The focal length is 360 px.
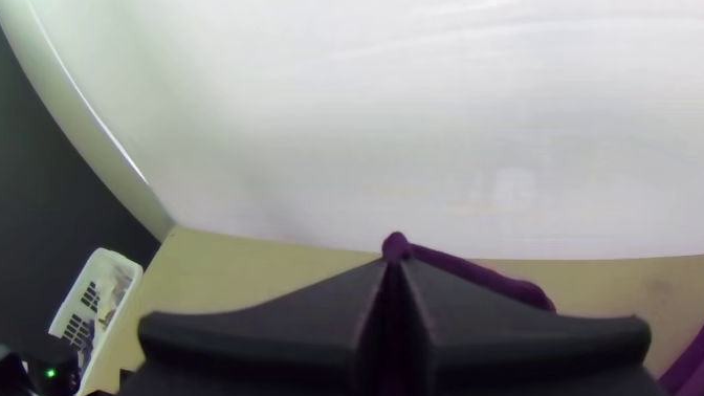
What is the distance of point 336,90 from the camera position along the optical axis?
18.43 inches

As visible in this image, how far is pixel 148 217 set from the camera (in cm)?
140.1

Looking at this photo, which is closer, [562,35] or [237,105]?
[562,35]

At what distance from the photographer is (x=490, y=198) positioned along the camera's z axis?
1.640 ft

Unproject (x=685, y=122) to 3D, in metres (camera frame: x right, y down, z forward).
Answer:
(0.386, -0.082, 0.277)

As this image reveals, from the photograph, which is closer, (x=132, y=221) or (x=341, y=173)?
(x=341, y=173)

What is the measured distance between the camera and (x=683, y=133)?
0.943 feet

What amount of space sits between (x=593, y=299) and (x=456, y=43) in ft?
1.055

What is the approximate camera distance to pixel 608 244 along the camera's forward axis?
46.5 centimetres

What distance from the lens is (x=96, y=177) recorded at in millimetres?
1344

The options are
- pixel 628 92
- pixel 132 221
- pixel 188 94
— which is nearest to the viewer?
pixel 628 92

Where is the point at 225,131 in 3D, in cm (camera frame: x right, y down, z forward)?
(-23.9, -12.0, 64.0)

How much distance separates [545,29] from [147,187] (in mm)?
1230

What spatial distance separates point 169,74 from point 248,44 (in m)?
0.235

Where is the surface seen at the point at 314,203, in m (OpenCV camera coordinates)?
(-0.072, 0.011, 0.694)

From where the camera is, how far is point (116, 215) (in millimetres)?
1439

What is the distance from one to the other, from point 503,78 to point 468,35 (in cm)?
6.3

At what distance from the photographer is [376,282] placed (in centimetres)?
7.7

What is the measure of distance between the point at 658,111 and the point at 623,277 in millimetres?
197

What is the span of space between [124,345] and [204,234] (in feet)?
0.983

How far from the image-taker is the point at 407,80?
1.354 ft

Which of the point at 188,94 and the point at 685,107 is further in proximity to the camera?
the point at 188,94

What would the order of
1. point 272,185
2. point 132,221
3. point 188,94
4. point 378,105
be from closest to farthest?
point 378,105
point 188,94
point 272,185
point 132,221
